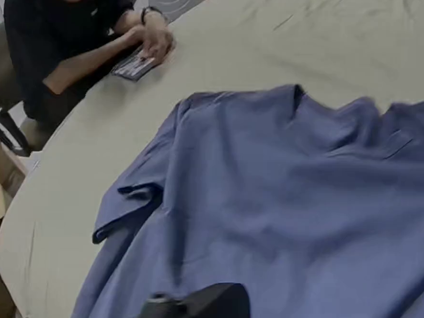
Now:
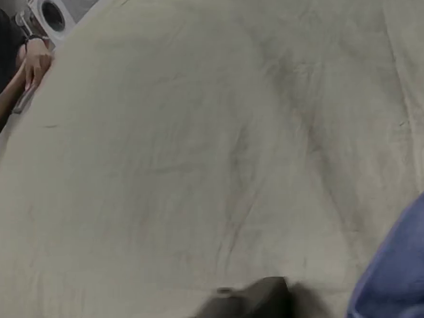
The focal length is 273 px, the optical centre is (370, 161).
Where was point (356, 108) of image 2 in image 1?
out of view
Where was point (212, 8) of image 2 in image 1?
out of view
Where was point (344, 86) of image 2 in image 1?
out of view
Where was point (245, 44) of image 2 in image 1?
out of view
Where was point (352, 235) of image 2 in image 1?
out of view
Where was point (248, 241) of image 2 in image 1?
out of view
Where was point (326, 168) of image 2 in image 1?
out of view
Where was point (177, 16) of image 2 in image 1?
[395, 80]
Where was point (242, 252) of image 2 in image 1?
out of view
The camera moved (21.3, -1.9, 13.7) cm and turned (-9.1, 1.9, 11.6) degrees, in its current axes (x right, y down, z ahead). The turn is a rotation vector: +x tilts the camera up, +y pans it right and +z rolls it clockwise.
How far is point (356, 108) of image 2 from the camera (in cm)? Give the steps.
Same point in image 1: out of view, so can't triangulate
Estimated depth ≈ 14.7 cm
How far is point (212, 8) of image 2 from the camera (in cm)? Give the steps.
Same point in image 1: out of view, so can't triangulate
Estimated depth ≈ 22.6 cm
